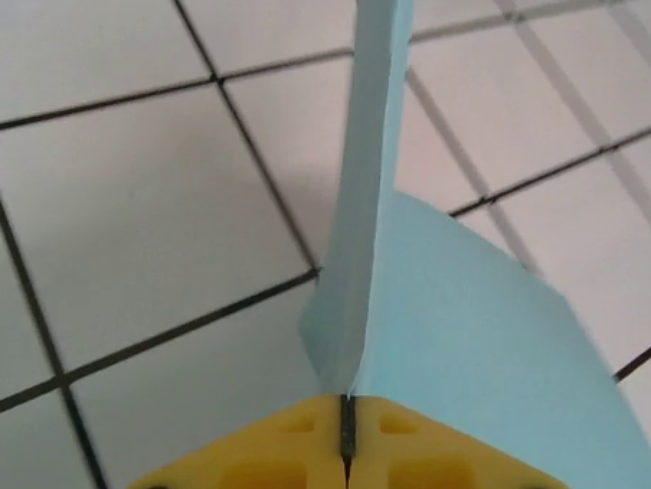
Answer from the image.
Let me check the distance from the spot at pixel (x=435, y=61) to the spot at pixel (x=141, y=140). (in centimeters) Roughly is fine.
Approximately 16 cm.

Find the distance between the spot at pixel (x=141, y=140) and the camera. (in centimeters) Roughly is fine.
Approximately 23 cm.

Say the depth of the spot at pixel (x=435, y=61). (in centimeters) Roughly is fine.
Approximately 31 cm.

